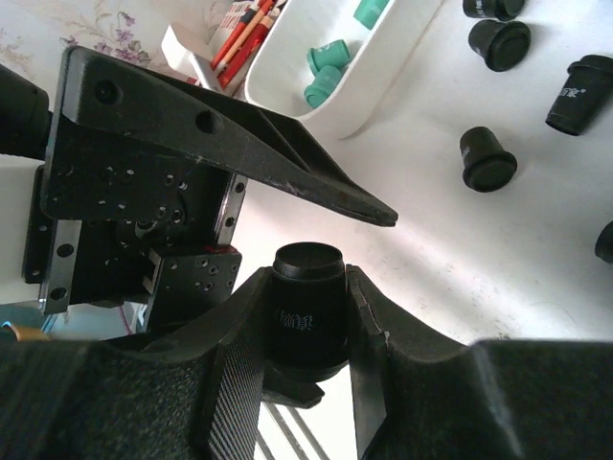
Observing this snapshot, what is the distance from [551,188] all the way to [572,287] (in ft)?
0.227

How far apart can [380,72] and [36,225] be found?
1.013 ft

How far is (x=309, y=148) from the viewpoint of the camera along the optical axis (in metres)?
0.193

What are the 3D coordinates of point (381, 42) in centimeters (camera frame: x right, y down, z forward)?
(6.4, -16.9, 33.3)

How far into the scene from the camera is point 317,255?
13.3 cm

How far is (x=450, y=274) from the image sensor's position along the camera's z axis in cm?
28.3

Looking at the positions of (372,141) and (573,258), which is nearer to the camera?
(573,258)

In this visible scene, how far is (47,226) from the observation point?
148 mm

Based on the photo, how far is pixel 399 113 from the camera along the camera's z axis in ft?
1.177

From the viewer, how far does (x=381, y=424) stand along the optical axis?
0.212 ft

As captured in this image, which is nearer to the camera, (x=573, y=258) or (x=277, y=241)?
(x=573, y=258)

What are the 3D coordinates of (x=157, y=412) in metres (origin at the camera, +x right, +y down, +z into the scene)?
(-0.017, 0.020, 0.042)

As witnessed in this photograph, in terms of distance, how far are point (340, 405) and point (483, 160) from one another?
21.9cm

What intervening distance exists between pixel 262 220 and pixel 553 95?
0.301 metres

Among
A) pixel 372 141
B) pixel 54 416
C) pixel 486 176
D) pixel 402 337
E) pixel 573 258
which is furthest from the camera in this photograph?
pixel 372 141

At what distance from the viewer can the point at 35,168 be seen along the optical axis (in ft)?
0.458

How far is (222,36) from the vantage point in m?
0.637
